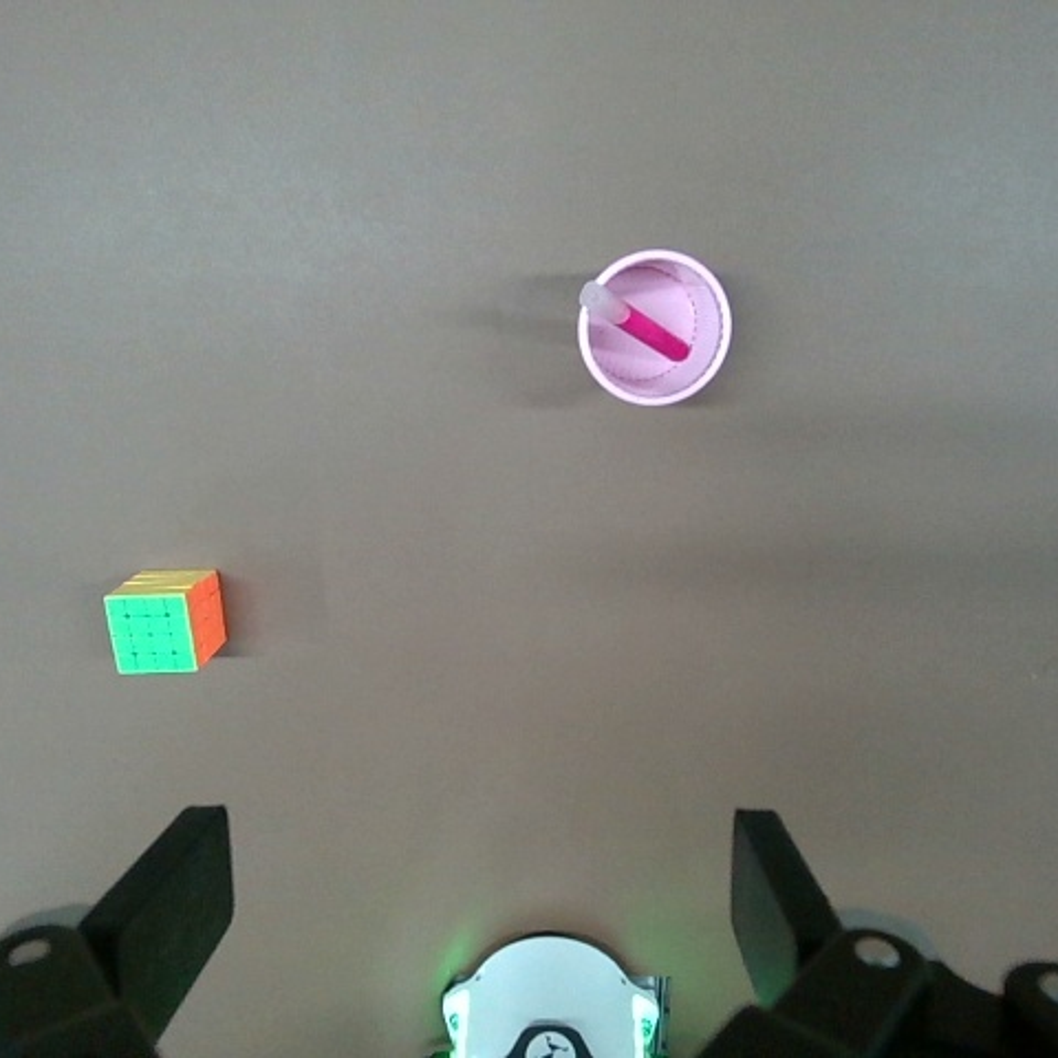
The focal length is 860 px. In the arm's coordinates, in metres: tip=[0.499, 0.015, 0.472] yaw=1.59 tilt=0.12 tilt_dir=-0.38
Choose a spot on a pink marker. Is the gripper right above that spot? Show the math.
Pink marker: pixel (600, 303)
Going straight down, the gripper lands at: (552, 494)
Error right in the image ≈ 0.033 m
Error up in the image ≈ 0.128 m
Image right, in the arm's axes = (cos(yaw), sin(yaw)) = (cos(1.59), sin(1.59)) = (-0.019, 1.000)
Image up, in the arm's axes = (-sin(yaw), cos(yaw)) = (-1.000, -0.019)
Move = error right * image right + error up * image up = 0.033 * (-0.019, 1.000) + 0.128 * (-1.000, -0.019) = (-0.129, 0.031) m
Target = tip + move = (0.499, 0.015) + (-0.129, 0.031) = (0.370, 0.046) m
Length of the move = sqrt((-0.129)^2 + 0.031^2) = 0.133 m
Lined up (within 0.02 m)? 0.133 >= 0.02, so no
